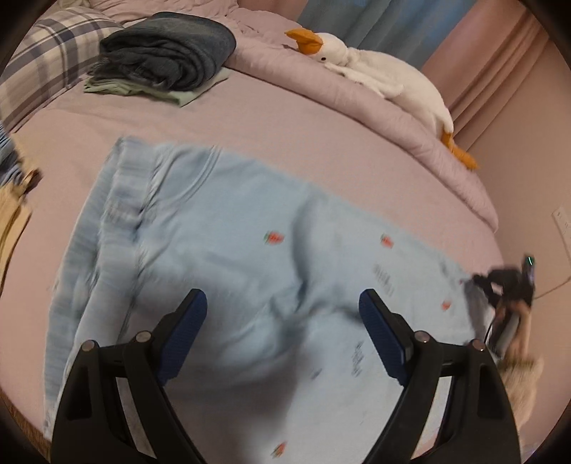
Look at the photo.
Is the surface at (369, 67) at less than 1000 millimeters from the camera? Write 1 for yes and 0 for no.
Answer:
1
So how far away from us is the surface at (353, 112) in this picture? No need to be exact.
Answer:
461 millimeters
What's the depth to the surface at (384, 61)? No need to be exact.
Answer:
543 millimeters
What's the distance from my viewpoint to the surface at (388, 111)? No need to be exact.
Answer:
479 millimeters
